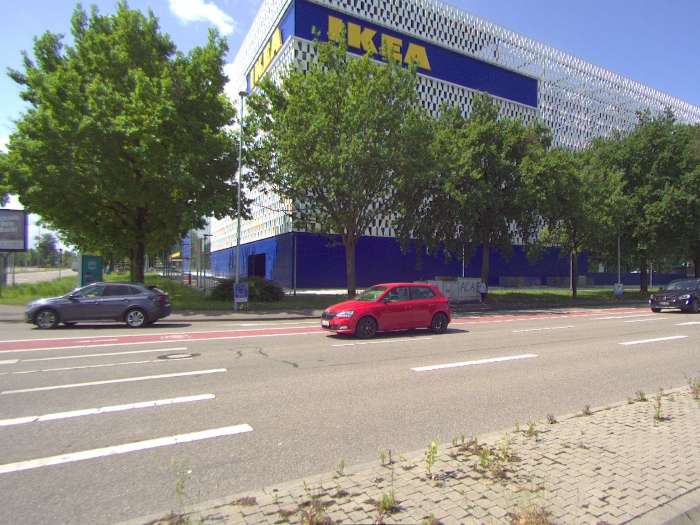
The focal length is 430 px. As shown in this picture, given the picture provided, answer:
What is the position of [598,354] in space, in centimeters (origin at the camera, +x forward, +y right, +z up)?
(785, 471, -167)

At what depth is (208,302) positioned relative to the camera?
21403 mm

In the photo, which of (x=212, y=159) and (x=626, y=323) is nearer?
(x=626, y=323)

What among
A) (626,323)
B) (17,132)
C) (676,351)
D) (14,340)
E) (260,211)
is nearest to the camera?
(676,351)

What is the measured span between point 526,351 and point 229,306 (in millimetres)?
15409

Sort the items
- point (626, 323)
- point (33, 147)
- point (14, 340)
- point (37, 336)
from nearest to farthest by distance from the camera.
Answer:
point (14, 340), point (37, 336), point (626, 323), point (33, 147)

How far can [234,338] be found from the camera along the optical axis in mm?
10729

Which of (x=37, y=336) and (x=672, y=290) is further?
(x=672, y=290)

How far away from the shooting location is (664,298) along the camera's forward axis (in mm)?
19904

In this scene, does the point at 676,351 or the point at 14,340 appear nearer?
the point at 676,351

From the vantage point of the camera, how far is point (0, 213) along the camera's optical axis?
31.1 metres

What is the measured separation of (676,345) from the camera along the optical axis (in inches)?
336

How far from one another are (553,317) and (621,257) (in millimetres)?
26303

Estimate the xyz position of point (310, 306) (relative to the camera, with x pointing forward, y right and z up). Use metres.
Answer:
(21.35, -1.92, -2.09)

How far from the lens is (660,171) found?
36.4 m

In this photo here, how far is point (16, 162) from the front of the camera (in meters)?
20.7

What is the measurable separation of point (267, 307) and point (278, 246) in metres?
20.4

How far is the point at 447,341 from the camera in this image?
9.88m

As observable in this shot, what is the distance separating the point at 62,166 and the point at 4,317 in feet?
21.7

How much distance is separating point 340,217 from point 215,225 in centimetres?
5196

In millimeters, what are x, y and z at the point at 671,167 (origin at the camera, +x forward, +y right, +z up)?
(35532, 27886, 7916)

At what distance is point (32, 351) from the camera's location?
30.3 feet

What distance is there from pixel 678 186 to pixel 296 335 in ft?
121
